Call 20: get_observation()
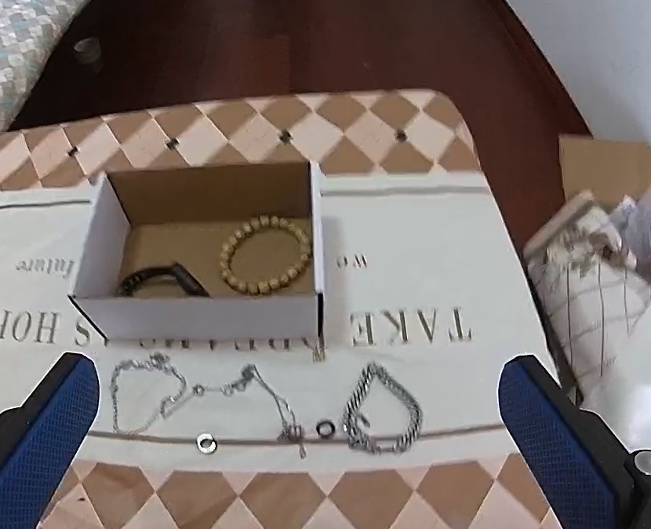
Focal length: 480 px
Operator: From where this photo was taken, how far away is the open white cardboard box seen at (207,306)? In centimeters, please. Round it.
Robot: 32
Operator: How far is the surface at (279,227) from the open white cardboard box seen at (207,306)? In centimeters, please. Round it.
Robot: 13
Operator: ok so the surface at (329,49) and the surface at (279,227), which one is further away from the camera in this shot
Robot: surface at (329,49)
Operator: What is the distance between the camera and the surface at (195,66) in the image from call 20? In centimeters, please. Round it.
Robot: 129
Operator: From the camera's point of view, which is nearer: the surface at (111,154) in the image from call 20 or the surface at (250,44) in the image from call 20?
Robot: surface at (111,154) in the image from call 20
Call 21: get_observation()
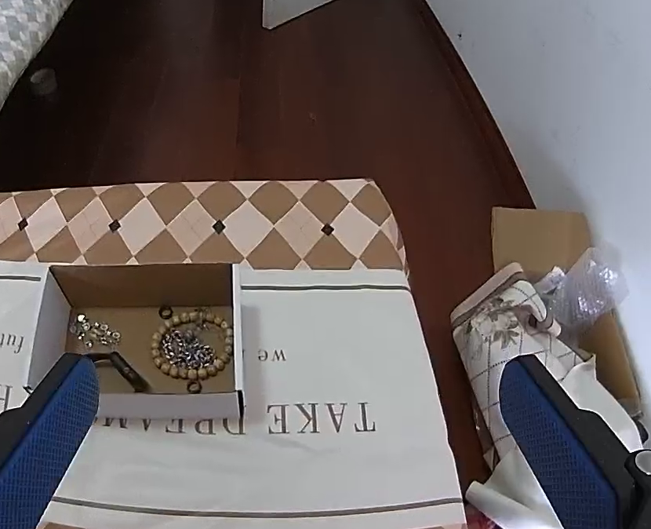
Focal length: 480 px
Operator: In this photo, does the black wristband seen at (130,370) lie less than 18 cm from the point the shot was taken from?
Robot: No.
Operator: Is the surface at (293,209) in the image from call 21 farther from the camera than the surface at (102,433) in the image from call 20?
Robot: Yes.
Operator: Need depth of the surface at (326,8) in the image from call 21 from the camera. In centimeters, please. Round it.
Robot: 179
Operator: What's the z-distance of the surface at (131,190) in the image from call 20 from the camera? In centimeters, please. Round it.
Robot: 39
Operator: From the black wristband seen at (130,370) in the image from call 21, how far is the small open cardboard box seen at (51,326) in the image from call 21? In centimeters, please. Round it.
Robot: 9
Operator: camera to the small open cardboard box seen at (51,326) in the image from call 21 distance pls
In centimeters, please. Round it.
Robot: 39
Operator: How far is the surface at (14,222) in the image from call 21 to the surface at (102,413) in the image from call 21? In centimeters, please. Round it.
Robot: 28
